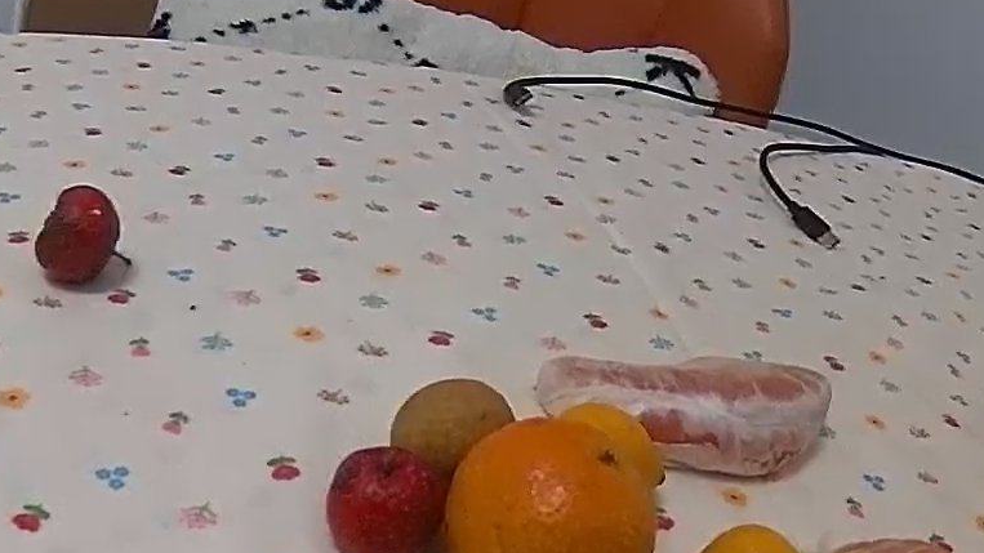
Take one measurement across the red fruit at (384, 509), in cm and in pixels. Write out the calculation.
True size ≈ 2.2 cm
Opposite edges: (328, 496), (439, 523)
Size in pixels = √((439 - 328)² + (523 - 496)²) = 114 px
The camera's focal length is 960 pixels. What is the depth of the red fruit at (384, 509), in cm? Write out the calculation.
Depth = focal length · true size / size in pixels = 960 · 2.2 / 114 = 18.5 cm
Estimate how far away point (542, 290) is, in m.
0.297
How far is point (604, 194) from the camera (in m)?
0.375
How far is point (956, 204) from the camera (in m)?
0.501
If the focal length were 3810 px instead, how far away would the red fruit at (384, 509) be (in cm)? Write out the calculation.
Depth = focal length · true size / size in pixels = 3810 · 2.2 / 114 = 73.5 cm
